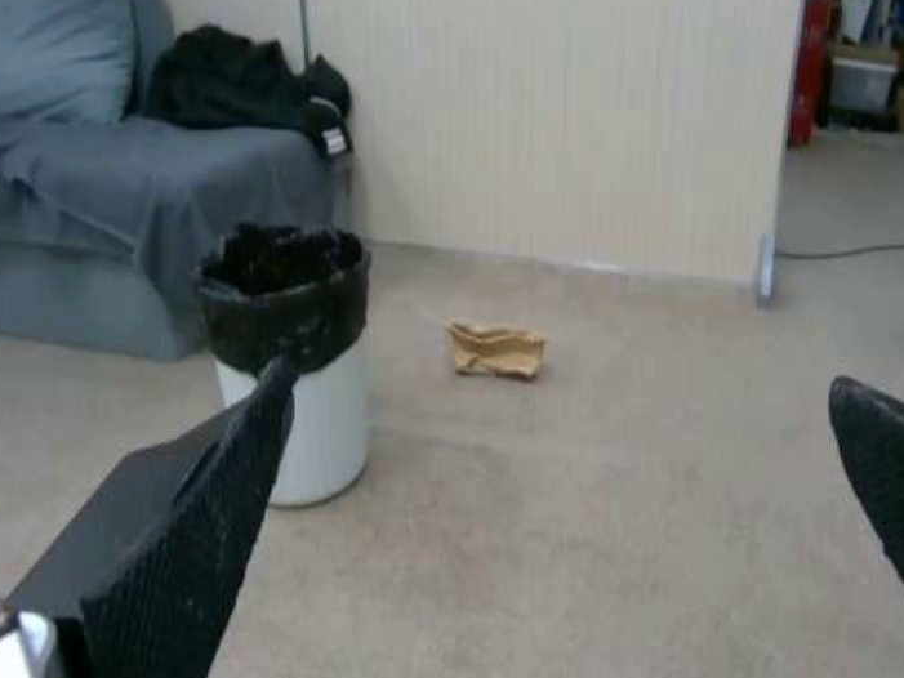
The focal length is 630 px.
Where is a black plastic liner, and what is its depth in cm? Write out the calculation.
Location: (266, 316)
Edge pixels: (199, 296), (365, 306)
Span in pixels = √((365 − 199)² + (306 − 296)²) = 166 px
Physical span ≈ 21.2 cm
Depth = focal length × physical span / span in pixels = 630 × 21.2 / 166 = 80.5 cm
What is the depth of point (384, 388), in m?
1.207
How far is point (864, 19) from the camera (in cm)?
481.5
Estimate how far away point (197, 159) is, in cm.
129.4
